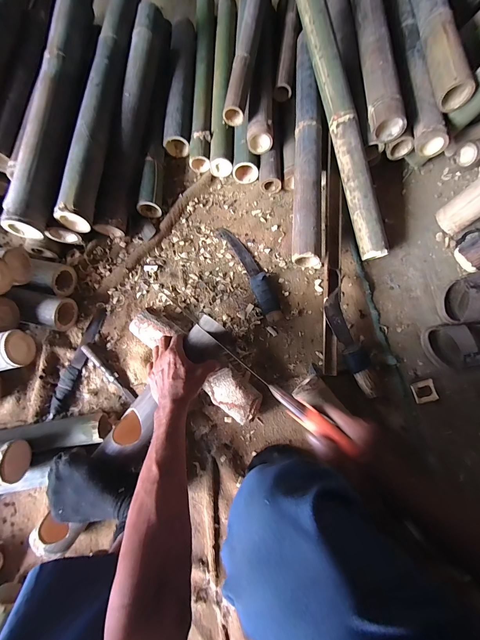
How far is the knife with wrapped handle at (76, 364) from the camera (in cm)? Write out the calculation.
Opposite edges: (98, 308), (52, 419)
Physical size ≈ 28.2 cm
Size in pixels = √((98 − 52)² + (419 − 308)²) = 120 px
Focal length ≈ 270 px
Distance = focal length × physical size / size in pixels = 270 × 28.2 / 120 = 63.5 cm
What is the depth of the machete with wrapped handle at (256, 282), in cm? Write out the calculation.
Opposite edges: (227, 229), (278, 321)
Physical size ≈ 26.0 cm
Size in pixels = √((278 − 227)² + (321 − 229)²) = 105 px
Distance = focal length × physical size / size in pixels = 270 × 26.0 / 105 = 66.9 cm
